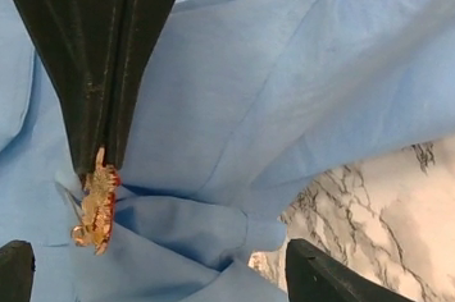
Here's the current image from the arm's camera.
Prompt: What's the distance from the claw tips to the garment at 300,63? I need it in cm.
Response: 13.1 centimetres

